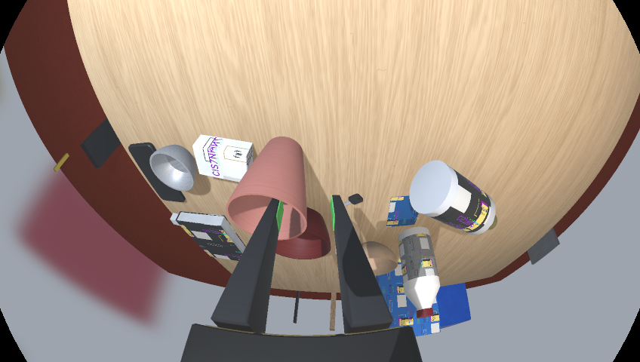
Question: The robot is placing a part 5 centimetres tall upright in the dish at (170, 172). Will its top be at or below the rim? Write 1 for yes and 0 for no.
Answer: 0

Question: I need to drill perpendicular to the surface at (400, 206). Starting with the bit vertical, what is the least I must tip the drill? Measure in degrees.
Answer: Roughly 0 deg

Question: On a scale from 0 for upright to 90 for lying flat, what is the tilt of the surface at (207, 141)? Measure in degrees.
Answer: Roughly 0 deg

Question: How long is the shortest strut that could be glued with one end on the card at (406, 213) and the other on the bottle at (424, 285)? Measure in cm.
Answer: Roughly 1 centimetre

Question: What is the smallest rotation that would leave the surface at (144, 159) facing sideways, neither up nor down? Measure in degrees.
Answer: Roughly 90 deg

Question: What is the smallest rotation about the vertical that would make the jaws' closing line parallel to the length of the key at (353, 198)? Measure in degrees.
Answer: Roughly 38 deg

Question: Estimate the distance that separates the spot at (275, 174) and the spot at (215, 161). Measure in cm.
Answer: Roughly 11 centimetres

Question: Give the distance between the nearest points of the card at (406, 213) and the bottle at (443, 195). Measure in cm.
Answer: Roughly 2 centimetres

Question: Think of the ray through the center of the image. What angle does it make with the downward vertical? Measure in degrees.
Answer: Roughly 47 deg

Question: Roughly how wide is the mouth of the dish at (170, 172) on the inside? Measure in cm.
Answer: Roughly 7 centimetres

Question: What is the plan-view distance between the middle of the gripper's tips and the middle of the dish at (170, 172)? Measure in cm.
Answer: Roughly 21 centimetres

